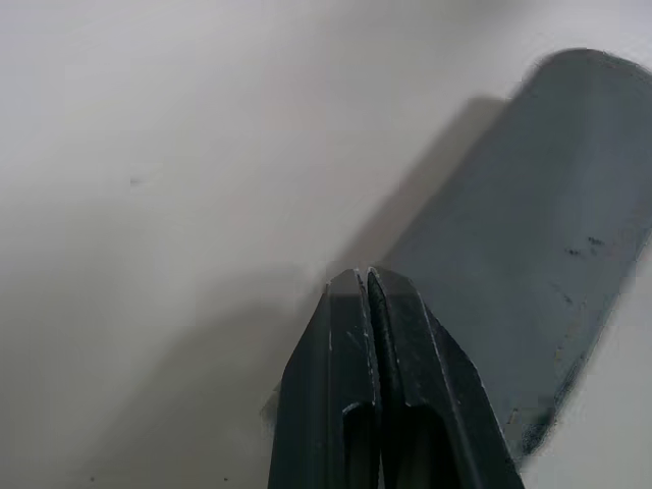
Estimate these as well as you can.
[request] Taking depth into account, what's the distance between the spot at (453, 254) and the spot at (569, 245)? Answer in cm.
[reply] 3.1 cm
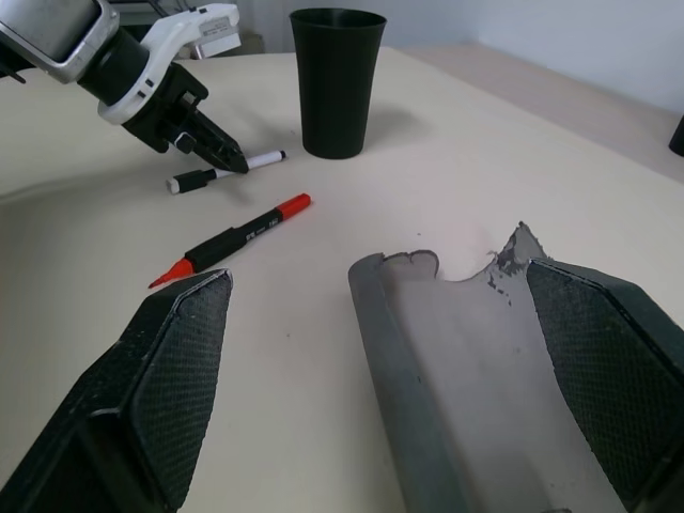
[request] Taking depth into account, what's the distance between the spot at (346, 464) and the spot at (181, 412)? Answer in cm.
[reply] 13.2 cm
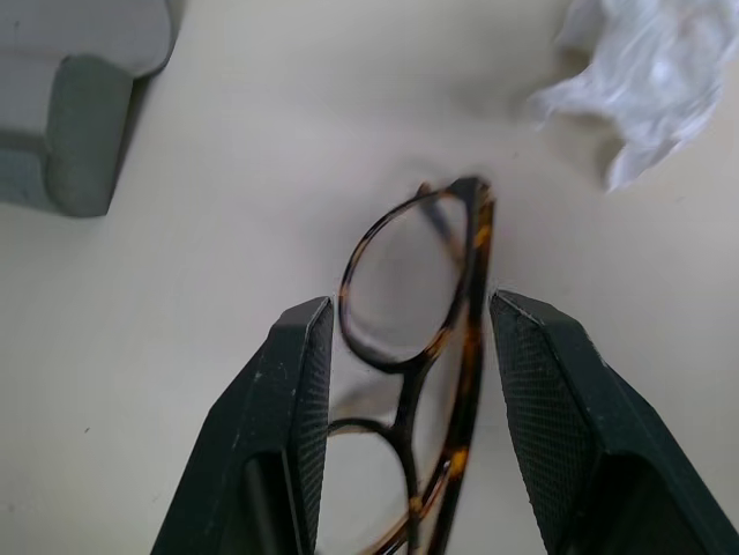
[request] Taking depth into account, what's the distance between the spot at (455, 407) and the spot at (456, 82)? Answer in cm.
[reply] 11.0 cm
